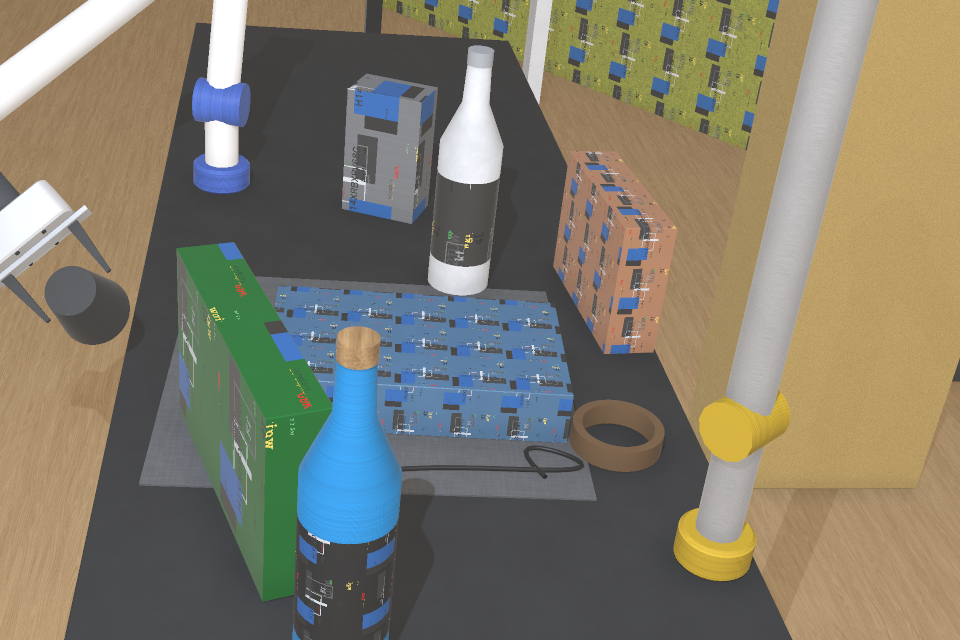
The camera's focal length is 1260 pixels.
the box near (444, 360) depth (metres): 1.31
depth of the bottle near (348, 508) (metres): 0.89
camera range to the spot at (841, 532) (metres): 2.61
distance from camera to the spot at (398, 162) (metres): 1.69
